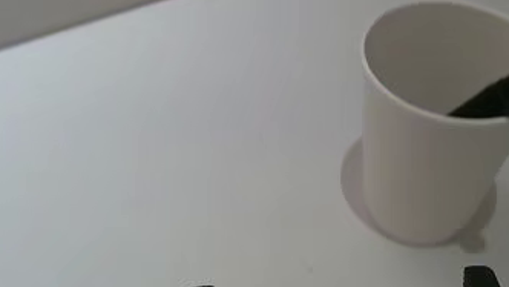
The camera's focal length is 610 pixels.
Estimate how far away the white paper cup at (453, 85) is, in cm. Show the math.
Physical size ≈ 12.2 cm
Opposite edges: (453, 2), (453, 235)
Apparent size = 235 - 2 = 233 px
Depth = focal length · physical size / apparent size = 610 · 12.2 / 233 = 31.9 cm
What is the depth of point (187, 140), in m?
0.37
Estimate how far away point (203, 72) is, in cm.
42.3
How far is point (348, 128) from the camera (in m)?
0.39
